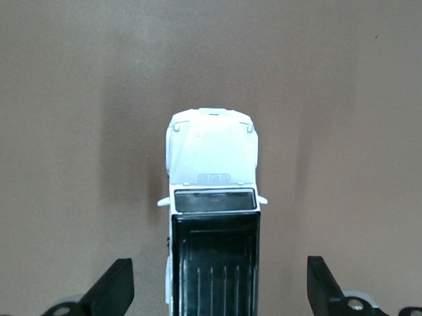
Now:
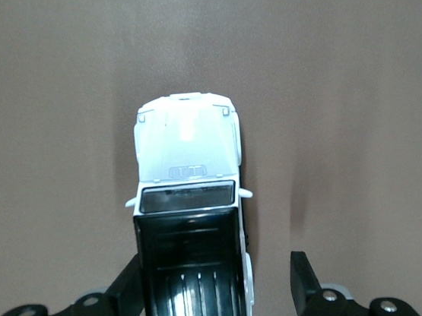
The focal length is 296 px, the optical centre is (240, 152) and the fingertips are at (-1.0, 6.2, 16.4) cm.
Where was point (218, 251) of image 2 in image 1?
[242, 248]
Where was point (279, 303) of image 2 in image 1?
[268, 295]
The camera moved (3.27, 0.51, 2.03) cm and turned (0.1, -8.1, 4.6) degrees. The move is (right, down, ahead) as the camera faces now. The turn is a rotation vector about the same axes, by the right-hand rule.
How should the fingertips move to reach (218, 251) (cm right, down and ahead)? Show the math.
Match in image 1: (242, 248)
Lens distortion: small
With the camera's turn undone = (242, 248) rotated by (-0.1, 8.1, -4.6) degrees = (292, 248)
Disparity in x = 292 - 218 = 74 px
Pixels from centre = 292 - 240 = 52 px
Depth = (focal length * move right - pixels from centre * move ahead) / disparity = (296 * 3.27 - 52 * 2.03) / 74 = (967.92 - 105.56) / 74 = 862.36 / 74 = 11.7 cm
Right of the camera = (x - centre x) * depth / focal length = (218 - 240) * 11.7 / 296 = -0.9 cm
Down from the camera = (y - centre y) * depth / focal length = (251 - 152) * 11.7 / 296 = 3.9 cm
From the fingertips = (right, down, depth) - fingertips = (-0.9, 3.9, 11.7) - (-1.0, 6.2, 16.4) = (0.1, -2.3, -4.7) cm
If I closed now, would that point be between the fingertips? no
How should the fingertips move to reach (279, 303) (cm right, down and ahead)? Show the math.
Match in image 1: (268, 295)
Lens distortion: small
With the camera's turn undone = (268, 295) rotated by (-0.1, 8.1, -4.6) degrees = (323, 295)
Disparity in x = 323 - 279 = 44 px
Pixels from centre = 323 - 240 = 83 px
Depth = (focal length * move right - pixels from centre * move ahead) / disparity = (296 * 3.27 - 83 * 2.03) / 44 = (967.92 - 168.49) / 44 = 799.43 / 44 = 18.2 cm
Right of the camera = (x - centre x) * depth / focal length = (279 - 240) * 18.2 / 296 = 2.4 cm
Down from the camera = (y - centre y) * depth / focal length = (303 - 152) * 18.2 / 296 = 9.3 cm
From the fingertips = (right, down, depth) - fingertips = (2.4, 9.3, 18.2) - (-1.0, 6.2, 16.4) = (3.4, 3.1, 1.8) cm
If I closed now, would that point be between the fingertips? no
